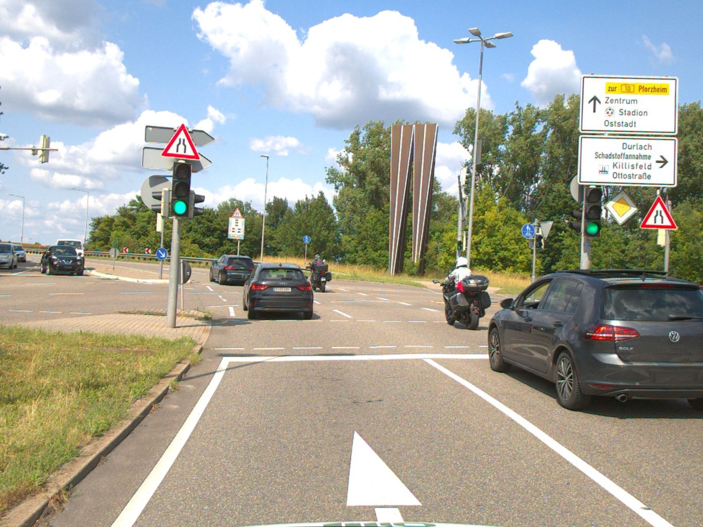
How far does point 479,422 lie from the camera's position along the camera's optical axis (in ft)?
22.9

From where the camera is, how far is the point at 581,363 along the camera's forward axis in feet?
24.6

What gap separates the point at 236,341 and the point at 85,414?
7.27 metres

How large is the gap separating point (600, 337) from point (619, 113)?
11.0m

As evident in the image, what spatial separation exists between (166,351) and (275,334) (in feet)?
14.6

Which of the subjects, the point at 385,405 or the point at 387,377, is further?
the point at 387,377

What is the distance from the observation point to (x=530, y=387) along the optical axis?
907 centimetres

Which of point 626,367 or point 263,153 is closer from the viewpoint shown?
point 626,367

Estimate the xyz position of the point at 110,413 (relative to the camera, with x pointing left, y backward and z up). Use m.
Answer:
(2.21, -6.47, -1.31)

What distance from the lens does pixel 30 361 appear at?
884 centimetres

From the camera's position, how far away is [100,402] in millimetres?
6924

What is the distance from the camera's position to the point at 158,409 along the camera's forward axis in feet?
24.4

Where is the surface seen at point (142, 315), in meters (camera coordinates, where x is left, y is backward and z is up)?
(5.21, -17.59, -1.24)

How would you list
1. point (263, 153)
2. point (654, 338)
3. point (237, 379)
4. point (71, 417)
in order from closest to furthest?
point (71, 417), point (654, 338), point (237, 379), point (263, 153)

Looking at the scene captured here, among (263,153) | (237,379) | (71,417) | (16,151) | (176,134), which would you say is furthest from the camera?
(263,153)

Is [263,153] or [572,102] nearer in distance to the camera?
[572,102]

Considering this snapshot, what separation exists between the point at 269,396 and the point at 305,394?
18.7 inches

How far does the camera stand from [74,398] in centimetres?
719

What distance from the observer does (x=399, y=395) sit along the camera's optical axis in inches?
329

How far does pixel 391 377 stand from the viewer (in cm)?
969

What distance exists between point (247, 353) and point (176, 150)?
5385 mm

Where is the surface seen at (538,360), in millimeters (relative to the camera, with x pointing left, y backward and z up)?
(-2273, -8694, -1133)

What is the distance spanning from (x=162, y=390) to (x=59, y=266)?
3180cm
